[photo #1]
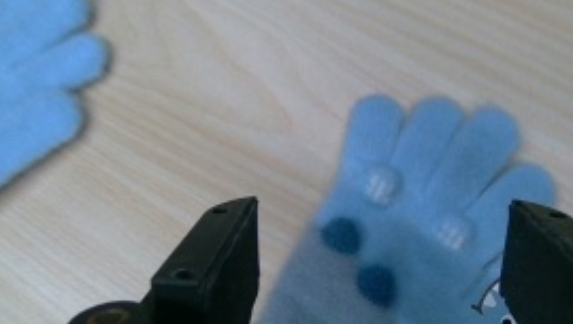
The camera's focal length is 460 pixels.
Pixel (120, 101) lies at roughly 7.5 inches from the camera.
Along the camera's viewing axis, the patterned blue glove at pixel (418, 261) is 5.5 inches out.
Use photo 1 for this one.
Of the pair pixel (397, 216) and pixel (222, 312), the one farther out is pixel (397, 216).
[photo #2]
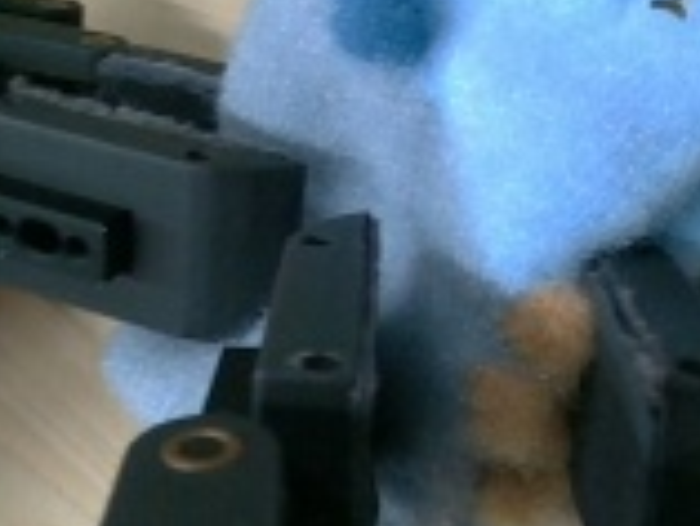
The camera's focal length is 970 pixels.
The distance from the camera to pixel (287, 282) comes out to 3.4 inches.
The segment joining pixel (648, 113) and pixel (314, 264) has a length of 1.5 inches.
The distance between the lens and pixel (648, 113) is 3.9 inches.
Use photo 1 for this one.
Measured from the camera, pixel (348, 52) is 7.1 inches away.
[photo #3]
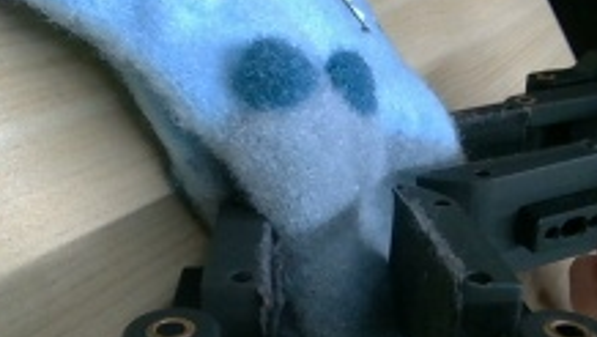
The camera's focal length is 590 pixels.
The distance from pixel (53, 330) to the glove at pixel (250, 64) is 2.1 inches.
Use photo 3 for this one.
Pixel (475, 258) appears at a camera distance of 3.0 inches.
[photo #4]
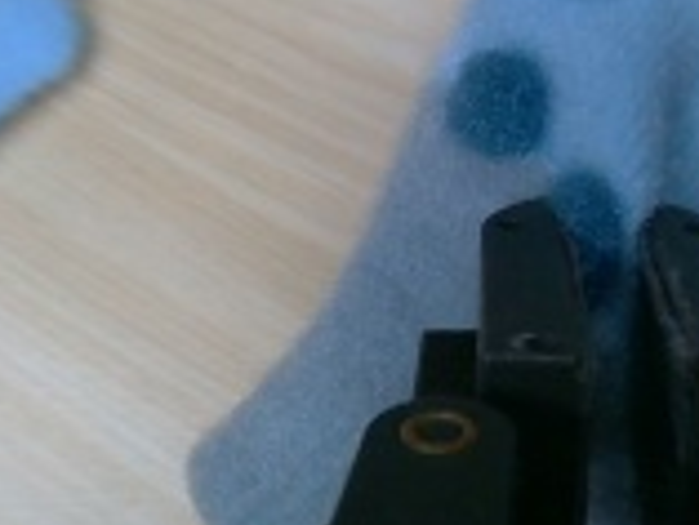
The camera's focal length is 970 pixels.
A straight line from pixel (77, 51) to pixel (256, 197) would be 1.9 inches long.
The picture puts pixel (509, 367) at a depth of 2.4 inches.
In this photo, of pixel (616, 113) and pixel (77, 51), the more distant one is pixel (77, 51).
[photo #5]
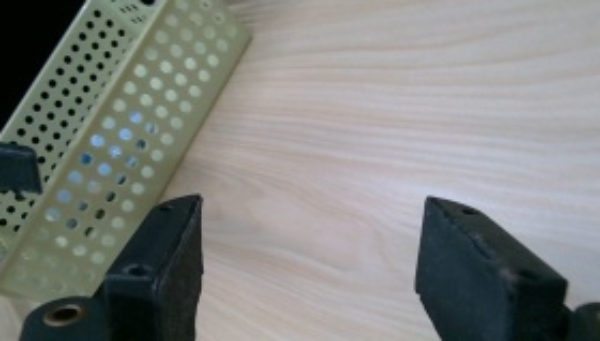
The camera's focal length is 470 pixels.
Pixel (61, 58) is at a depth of 18.6 inches.
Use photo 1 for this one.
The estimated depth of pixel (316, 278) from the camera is 5.7 inches.
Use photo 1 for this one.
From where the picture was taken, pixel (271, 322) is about 5.6 inches away.
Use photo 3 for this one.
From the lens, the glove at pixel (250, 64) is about 4.0 inches away.
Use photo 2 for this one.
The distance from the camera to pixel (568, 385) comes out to 3.5 inches.
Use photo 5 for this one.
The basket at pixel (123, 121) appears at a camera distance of 13.0 inches.
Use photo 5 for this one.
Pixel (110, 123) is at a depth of 12.9 inches.
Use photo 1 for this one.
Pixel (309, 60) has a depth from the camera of 7.1 inches.
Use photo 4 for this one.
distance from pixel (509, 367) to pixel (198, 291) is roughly 5.3 inches
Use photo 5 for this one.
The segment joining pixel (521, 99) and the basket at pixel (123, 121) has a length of 10.0 inches.
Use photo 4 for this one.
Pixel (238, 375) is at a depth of 7.3 inches.
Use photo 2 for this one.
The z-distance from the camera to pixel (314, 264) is 3.5 inches.
